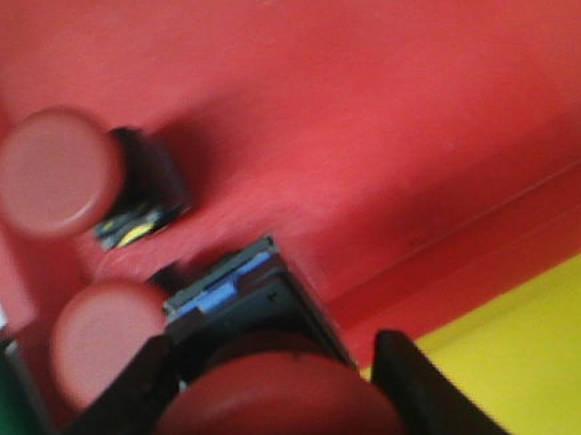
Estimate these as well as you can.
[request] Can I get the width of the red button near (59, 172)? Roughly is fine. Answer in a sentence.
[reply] The estimated width of the red button near (59, 172) is 0.04 metres.
